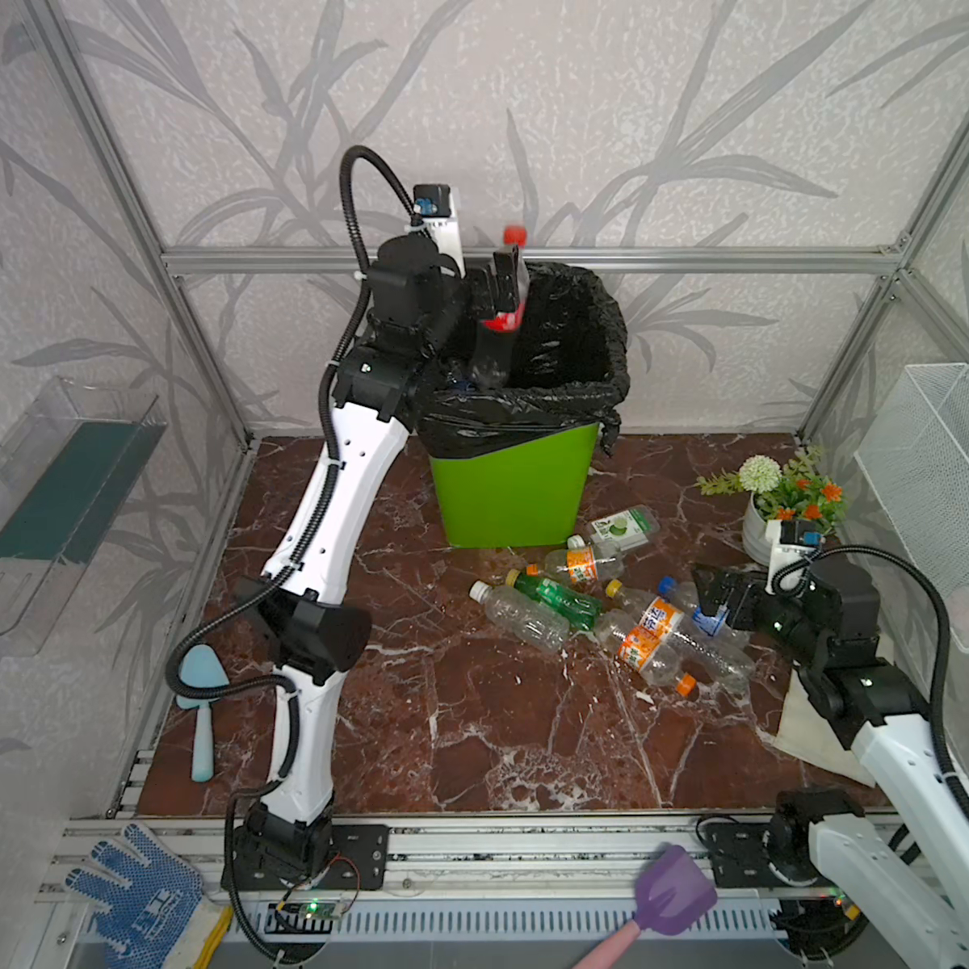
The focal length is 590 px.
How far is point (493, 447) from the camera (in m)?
0.83
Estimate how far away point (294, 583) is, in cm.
51.8
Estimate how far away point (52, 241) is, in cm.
76.3
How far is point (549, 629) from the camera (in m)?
0.89
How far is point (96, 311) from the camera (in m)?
0.85
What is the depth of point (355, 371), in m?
0.56
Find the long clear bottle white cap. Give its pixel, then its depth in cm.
(510, 607), 91.9 cm
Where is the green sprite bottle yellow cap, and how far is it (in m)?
(580, 609), 0.915 m
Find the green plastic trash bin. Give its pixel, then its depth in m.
(530, 502), 0.997 m
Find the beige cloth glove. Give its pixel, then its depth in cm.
(801, 724), 85.3 cm
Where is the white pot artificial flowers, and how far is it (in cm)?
(795, 492), 95.7 cm
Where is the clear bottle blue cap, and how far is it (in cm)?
(688, 628), 91.8 cm
